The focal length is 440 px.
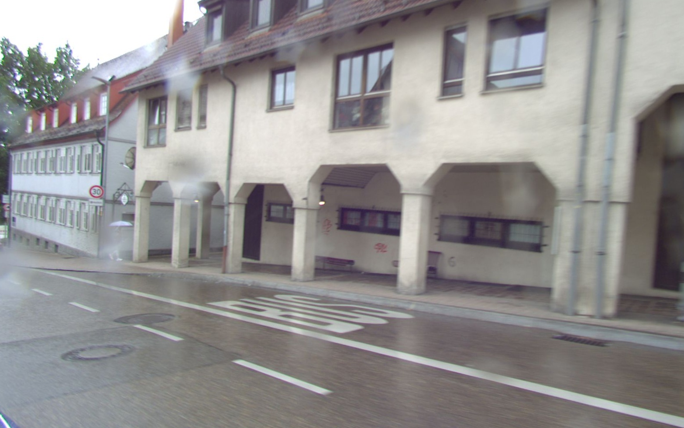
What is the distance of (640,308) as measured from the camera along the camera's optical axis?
25.5ft

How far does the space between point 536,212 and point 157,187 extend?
51.4 feet

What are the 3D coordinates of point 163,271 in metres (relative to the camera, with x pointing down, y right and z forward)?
(2.08, -6.61, 16.44)

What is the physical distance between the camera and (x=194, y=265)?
18271 mm

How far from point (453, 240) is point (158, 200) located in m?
16.8

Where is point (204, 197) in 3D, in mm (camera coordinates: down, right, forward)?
(-743, -6605, 21200)

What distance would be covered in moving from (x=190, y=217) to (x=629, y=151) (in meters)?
14.6

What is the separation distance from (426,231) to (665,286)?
5.06m

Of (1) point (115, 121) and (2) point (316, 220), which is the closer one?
(2) point (316, 220)

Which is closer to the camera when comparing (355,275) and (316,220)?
(316,220)

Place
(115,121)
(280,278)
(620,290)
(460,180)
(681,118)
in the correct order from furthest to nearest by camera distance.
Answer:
(115,121) > (280,278) > (460,180) > (681,118) > (620,290)

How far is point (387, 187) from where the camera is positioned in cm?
1383

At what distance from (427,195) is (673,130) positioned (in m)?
5.22

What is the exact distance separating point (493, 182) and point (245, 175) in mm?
7421

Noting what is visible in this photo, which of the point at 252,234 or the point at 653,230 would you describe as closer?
the point at 653,230

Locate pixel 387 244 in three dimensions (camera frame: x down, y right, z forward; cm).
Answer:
(95, 147, 1377)

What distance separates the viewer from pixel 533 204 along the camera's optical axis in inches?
424

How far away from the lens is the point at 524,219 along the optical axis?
10890 mm

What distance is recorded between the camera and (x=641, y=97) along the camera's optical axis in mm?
6817

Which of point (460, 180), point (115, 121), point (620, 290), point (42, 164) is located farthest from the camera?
point (42, 164)

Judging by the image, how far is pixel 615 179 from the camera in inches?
277

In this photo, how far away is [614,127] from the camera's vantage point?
6.99 meters

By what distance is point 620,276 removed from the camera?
22.9 ft
